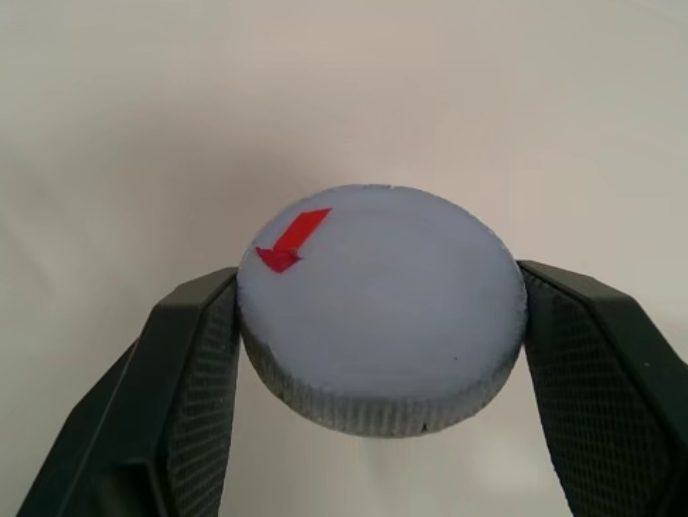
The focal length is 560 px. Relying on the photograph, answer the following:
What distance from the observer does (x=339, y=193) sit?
0.343 feet

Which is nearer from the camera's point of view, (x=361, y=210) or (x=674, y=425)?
(x=674, y=425)

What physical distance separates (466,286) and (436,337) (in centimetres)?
1.1

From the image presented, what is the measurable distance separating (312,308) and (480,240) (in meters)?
0.032

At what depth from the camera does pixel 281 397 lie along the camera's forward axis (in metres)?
0.084

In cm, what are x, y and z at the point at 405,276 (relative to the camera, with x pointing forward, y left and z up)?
(9.0, -1.0, -0.3)

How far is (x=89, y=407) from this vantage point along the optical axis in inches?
2.57

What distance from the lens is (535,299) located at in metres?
0.090

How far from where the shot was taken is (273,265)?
0.304ft

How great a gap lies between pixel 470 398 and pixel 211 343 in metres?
0.037

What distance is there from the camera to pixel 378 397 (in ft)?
0.256

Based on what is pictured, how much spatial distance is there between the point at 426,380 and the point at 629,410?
2.6 cm

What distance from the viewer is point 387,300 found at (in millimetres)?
87

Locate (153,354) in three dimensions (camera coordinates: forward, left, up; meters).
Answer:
(0.068, 0.023, -0.012)

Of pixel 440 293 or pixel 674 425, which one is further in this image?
pixel 440 293

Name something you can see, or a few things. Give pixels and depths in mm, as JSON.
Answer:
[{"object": "lid", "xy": [384, 305], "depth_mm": 87}]

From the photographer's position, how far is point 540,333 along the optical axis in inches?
3.46
